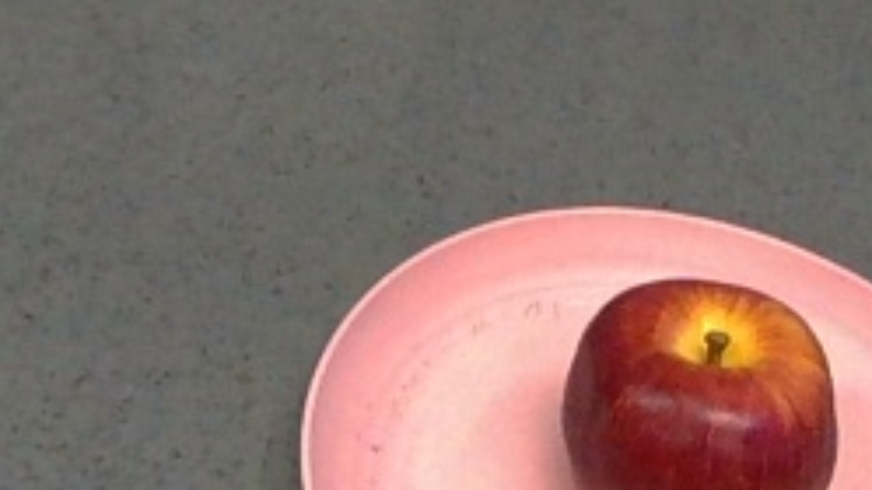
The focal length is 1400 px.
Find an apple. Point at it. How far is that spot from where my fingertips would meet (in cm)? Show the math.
Where the fingertips would meet: pixel (471, 324), depth ~ 10.2 cm
Apple: pixel (702, 418), depth ~ 37.2 cm
Forward = object depth - fingertip depth = 37.2 - 10.2 = 27.0 cm
Right of the fingertips ~ 8.9 cm
Down from the fingertips ~ 7.4 cm
Straight-line distance = sqrt(forward**2 + right**2 + down**2) = sqrt(27.0**2 + 8.9**2 + 7.4**2) = 29.4 cm
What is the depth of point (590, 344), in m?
0.404
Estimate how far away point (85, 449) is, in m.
0.447
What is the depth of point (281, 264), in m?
0.525
